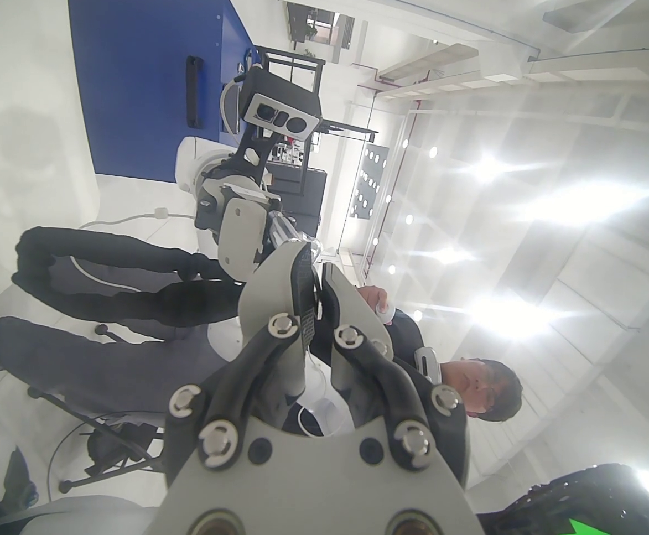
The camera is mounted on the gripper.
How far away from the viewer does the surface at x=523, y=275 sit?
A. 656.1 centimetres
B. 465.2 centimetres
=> B
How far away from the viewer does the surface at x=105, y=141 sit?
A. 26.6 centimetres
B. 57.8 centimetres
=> B
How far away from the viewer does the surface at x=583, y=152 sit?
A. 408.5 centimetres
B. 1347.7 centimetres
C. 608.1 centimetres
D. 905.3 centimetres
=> A
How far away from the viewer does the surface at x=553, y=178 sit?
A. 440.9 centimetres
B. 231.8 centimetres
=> A
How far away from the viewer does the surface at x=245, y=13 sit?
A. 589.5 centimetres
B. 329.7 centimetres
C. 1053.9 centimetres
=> B
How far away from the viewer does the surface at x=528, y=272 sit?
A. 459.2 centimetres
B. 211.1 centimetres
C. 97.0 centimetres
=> A
